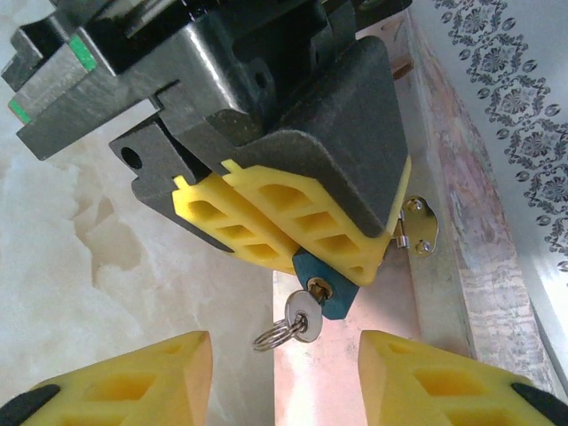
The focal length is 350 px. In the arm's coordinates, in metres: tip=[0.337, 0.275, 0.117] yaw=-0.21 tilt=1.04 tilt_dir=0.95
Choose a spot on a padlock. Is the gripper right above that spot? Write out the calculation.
Padlock: at (327, 295)
Where the gripper would land: (286, 348)
Gap right in the image ≈ 0.013 m
Gap up in the image ≈ 0.015 m
Image right, in the arm's axes = (cos(yaw), sin(yaw)) = (cos(-0.21), sin(-0.21)) = (0.978, -0.208)
Image up, in the arm's axes = (-sin(yaw), cos(yaw)) = (0.208, 0.978)
Move = gap right × image right + gap up × image up = 0.013 × (0.978, -0.208) + 0.015 × (0.208, 0.978) = (0.016, 0.012) m
Target = tip + move = (0.337, 0.275) + (0.016, 0.012) = (0.353, 0.287) m
Distance to move = √(0.016² + 0.012²) = 0.02000 m
Lined up (within 0.02 m)? 0.02000 ≥ 0.02, so no
